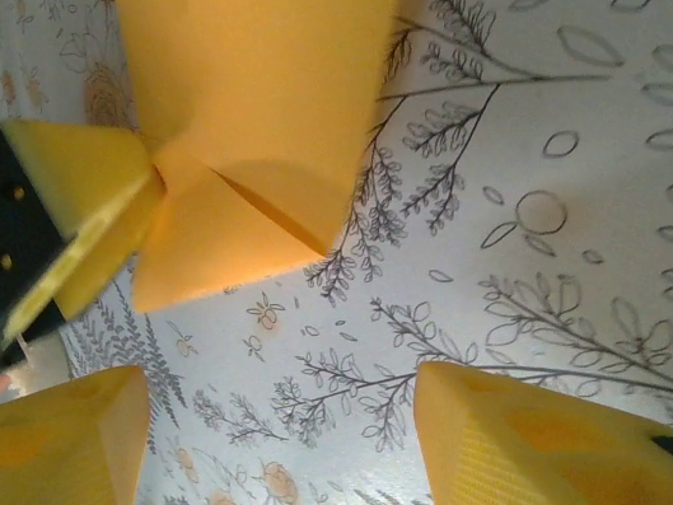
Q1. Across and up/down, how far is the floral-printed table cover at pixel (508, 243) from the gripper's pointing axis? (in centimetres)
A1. 4.7 centimetres right / 2.0 centimetres up.

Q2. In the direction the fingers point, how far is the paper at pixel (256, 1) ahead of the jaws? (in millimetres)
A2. 68 millimetres.

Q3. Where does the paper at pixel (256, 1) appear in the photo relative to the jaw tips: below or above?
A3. Above.

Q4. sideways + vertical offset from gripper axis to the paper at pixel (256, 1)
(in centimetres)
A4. 0.6 centimetres left / 6.4 centimetres up.

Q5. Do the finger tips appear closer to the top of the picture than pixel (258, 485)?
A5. Yes.

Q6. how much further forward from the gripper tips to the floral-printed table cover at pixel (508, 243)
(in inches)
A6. 0.7 inches.

